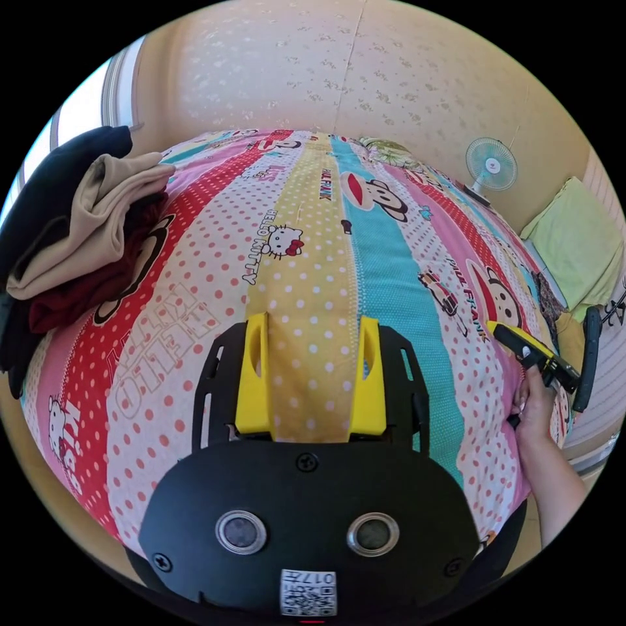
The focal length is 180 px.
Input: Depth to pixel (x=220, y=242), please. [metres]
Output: Roughly 0.228 meters.
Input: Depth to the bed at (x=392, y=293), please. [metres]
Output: Roughly 0.241 meters.
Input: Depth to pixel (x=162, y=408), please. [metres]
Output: Roughly 0.120 meters.
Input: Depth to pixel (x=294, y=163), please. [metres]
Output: Roughly 0.439 meters.
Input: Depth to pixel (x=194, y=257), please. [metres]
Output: Roughly 0.208 meters.
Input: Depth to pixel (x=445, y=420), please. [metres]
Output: Roughly 0.161 meters.
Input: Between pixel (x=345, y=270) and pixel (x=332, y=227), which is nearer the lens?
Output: Pretty sure it's pixel (x=345, y=270).
